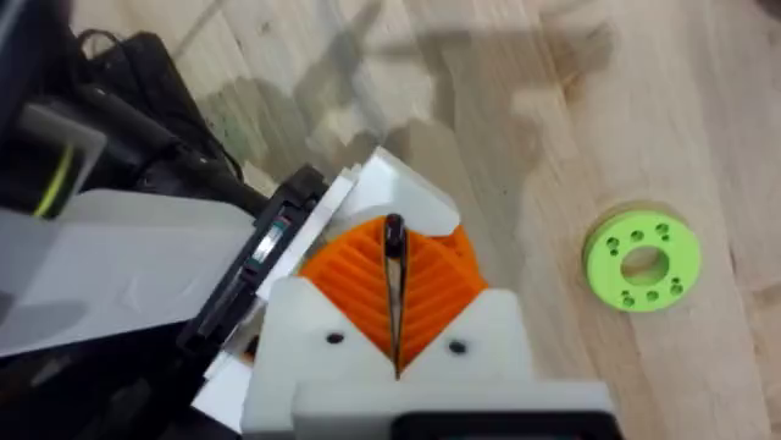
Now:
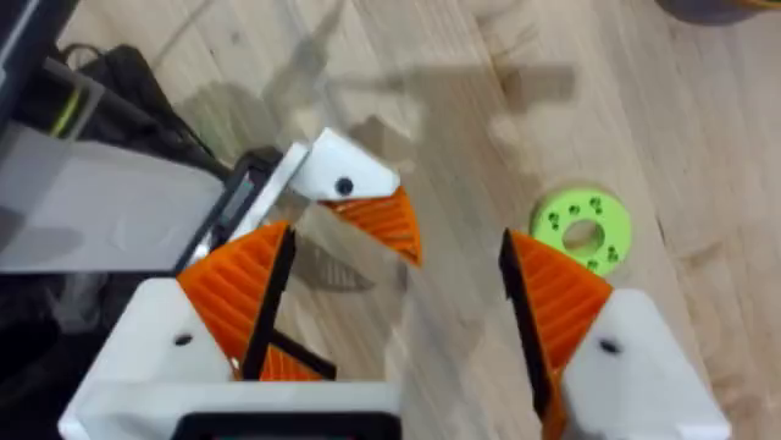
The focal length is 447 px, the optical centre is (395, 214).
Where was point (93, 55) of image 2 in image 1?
[110, 42]
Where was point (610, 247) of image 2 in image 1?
[675, 278]
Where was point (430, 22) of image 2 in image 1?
[486, 16]
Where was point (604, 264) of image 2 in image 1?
[665, 296]
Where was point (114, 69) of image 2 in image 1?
[132, 57]
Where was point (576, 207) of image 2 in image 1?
[640, 232]
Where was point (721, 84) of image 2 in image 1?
out of view
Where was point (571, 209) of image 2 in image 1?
[634, 234]
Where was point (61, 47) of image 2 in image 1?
[76, 32]
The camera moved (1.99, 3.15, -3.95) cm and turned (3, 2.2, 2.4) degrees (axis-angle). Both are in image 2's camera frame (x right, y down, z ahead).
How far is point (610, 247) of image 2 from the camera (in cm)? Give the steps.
In image 1: (675, 278)
Lens distortion: small
Corrected for the turn = (675, 278) rotated by (-3, -2.2, -2.4) degrees = (657, 289)
Disparity in x = 657 - 610 = 47 px
Pixels from centre = 657 - 395 = 262 px
Depth = (focal length · move right - pixels from centre · move ahead) / disparity = (447 · 1.99 - 262 · (-3.95)) / 47 = (889.53 - (-1034.9)) / 47 = 1924.43 / 47 = 40.9 cm
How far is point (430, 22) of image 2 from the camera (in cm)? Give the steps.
In image 1: (486, 16)
Lens distortion: small
Corrected for the turn = (486, 16) rotated by (-3, -2.2, -2.4) degrees = (459, 41)
Disparity in x = 459 - 430 = 29 px
Pixels from centre = 459 - 395 = 64 px
Depth = (focal length · move right - pixels from centre · move ahead) / disparity = (447 · 1.99 - 64 · (-3.95)) / 29 = (889.53 - (-252.8)) / 29 = 1142.33 / 29 = 39.4 cm
